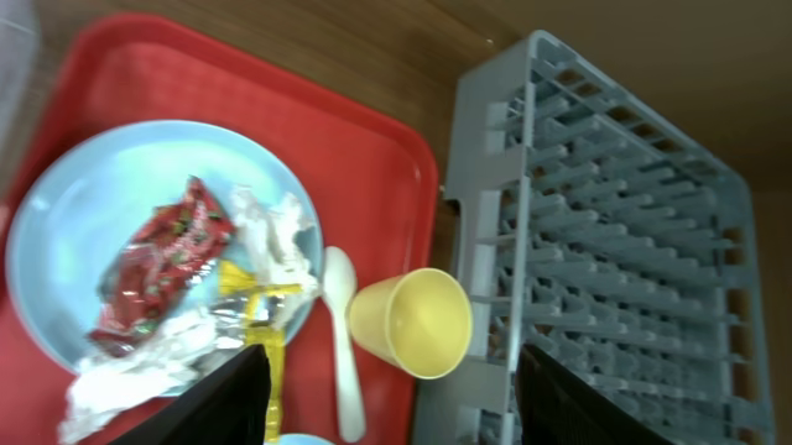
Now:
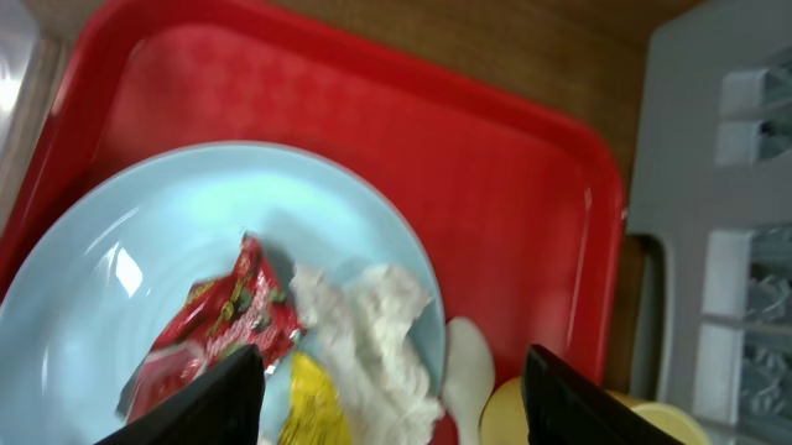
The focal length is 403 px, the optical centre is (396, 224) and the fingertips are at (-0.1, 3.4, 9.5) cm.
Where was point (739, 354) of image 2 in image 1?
[493, 259]
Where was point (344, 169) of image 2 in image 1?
[257, 142]
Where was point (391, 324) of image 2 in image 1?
[288, 226]
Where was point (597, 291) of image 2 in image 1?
[422, 233]
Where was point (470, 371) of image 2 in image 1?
[340, 277]
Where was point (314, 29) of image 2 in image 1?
[236, 54]
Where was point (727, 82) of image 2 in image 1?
[489, 108]
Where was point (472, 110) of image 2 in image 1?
[342, 116]
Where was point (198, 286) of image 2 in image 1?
[157, 208]
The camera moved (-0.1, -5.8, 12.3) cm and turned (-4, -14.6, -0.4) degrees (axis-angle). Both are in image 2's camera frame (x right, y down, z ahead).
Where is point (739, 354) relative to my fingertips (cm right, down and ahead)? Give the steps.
Match in image 1: (493, 259)
Lens distortion: small
Corrected for the turn = (493, 259) rotated by (4, 14.6, 0.4) degrees = (611, 234)
Disparity in x = 611 − 739 = -128 px
Pixels from centre = 611 − 396 = 215 px
Depth = (focal length × move right − pixels from centre × move ahead) / disparity = (403 × (-0.1) − 215 × 12.3) / (-128) = (-40.3 − 2644.5) / (-128) = -2684.8 / (-128) = 21.0 cm
Right of the camera ≈ 18.2 cm
Down from the camera ≈ 6.9 cm
Offset = (right, down, depth) − fingertips = (18.2, 6.9, 21.0) − (-0.1, 3.4, 9.5) = (18.3, 3.5, 11.5) cm
Would the fingertips close on that exact spot? no
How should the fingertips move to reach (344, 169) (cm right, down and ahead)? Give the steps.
Match in image 1: (257, 142)
Lens distortion: small
Corrected for the turn = (257, 142) rotated by (4, 14.6, 0.4) degrees = (364, 117)
Disparity in y = 117 − 169 = -52 px
Pixels from centre = 117 − 224 = -107 px
Depth = (focal length × move down − pixels from centre × move ahead) / disparity = (403 × (-5.8) − (-107) × 12.3) / (-52) = (-2337.4 − (-1316.1)) / (-52) = -1021.3 / (-52) = 19.6 cm
Right of the camera = (x − centre x) × depth / focal length = (344 − 396) × 19.6 / 403 = -2.5 cm
Down from the camera = (y − centre y) × depth / focal length = (169 − 224) × 19.6 / 403 = -2.7 cm
Offset = (right, down, depth) − fingertips = (-2.5, -2.7, 19.6) − (-0.1, 3.4, 9.5) = (-2.4, -6.1, 10.1) cm
Would the fingertips close on that exact spot? no
